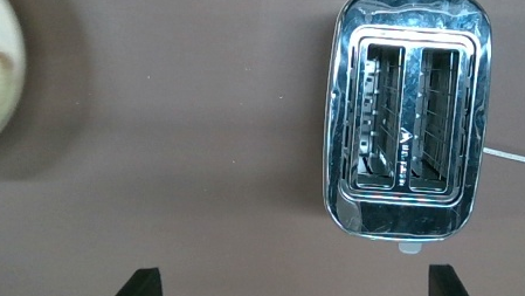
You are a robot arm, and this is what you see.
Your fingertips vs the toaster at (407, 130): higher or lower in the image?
Lower.

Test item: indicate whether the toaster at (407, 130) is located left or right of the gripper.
Right.

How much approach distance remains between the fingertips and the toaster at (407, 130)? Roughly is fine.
27 centimeters forward.

